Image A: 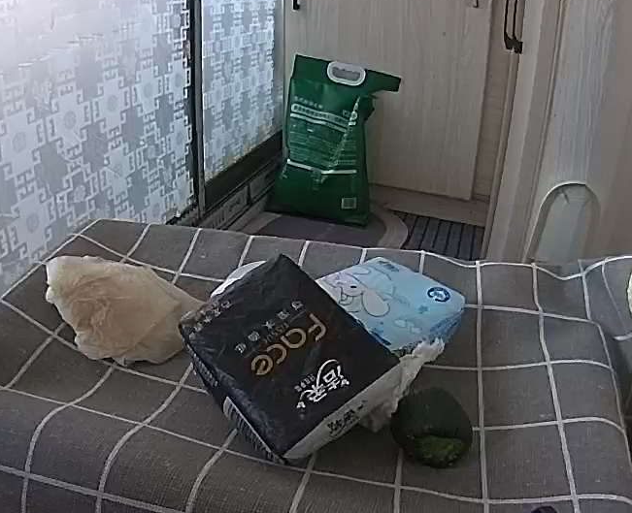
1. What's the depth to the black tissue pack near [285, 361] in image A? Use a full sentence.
Relative to the camera, the black tissue pack near [285, 361] in image A sits at a depth of 8.2 inches.
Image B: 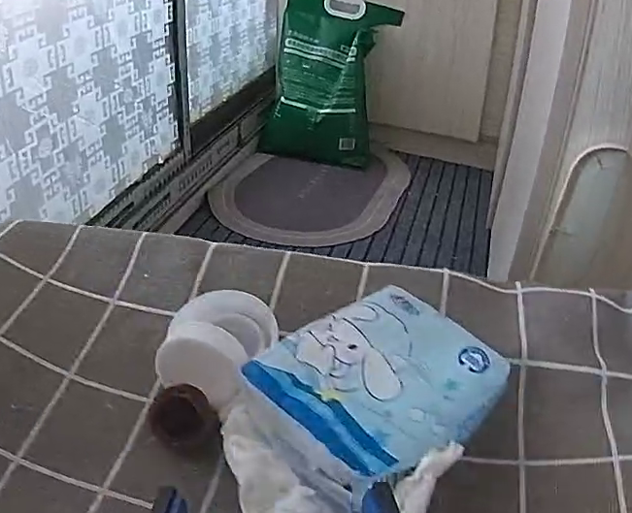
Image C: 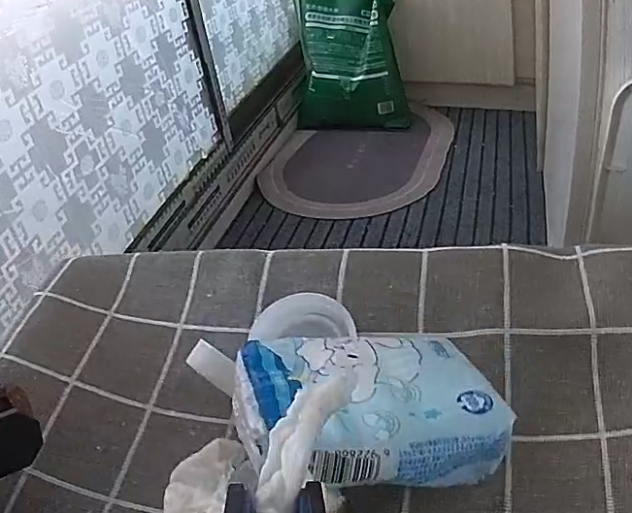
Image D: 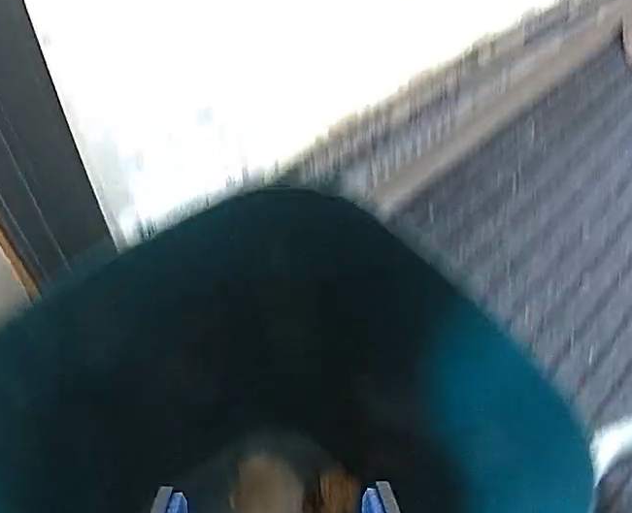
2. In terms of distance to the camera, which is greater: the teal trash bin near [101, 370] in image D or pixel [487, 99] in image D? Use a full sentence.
Of the teal trash bin near [101, 370] in image D and pixel [487, 99] in image D, the one sitting further away is pixel [487, 99] in image D.
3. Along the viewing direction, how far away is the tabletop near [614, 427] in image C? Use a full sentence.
The tabletop near [614, 427] in image C sits 6.8 inches from the camera.
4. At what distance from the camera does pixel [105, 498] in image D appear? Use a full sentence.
The distance from the camera to pixel [105, 498] in image D comes out to 14.5 inches.
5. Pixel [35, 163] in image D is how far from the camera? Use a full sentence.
In camera coordinates, pixel [35, 163] in image D has a depth of 10.9 inches.
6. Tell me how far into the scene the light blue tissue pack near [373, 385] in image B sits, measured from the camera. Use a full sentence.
Seen from the camera, the light blue tissue pack near [373, 385] in image B lies at a depth of 6.8 inches.
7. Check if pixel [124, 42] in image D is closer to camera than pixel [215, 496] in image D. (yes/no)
Yes.
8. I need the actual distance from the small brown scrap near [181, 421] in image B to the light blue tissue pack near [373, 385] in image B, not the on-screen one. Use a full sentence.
The distance separating the small brown scrap near [181, 421] in image B and the light blue tissue pack near [373, 385] in image B is roughly 2.5 inches.
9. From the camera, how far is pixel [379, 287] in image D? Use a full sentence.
Pixel [379, 287] in image D has a depth from the camera of 11.9 inches.
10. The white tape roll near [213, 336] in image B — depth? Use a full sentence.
In camera coordinates, the white tape roll near [213, 336] in image B has a depth of 7.4 inches.
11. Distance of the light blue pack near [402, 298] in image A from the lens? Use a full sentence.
The depth of the light blue pack near [402, 298] in image A is 10.6 inches.
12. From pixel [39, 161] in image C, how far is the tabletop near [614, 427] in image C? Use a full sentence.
Between pixel [39, 161] in image C and the tabletop near [614, 427] in image C, the distance is 27.4 inches.
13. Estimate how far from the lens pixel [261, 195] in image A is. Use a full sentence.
From where the picture was taken, pixel [261, 195] in image A is about 61.7 inches away.
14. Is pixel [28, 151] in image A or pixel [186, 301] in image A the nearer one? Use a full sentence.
In the depth comparison of pixel [28, 151] in image A and pixel [186, 301] in image A, the closer one is pixel [186, 301] in image A.
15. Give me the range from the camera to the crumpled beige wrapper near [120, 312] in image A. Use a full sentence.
The distance from the camera to the crumpled beige wrapper near [120, 312] in image A is 10.1 inches.
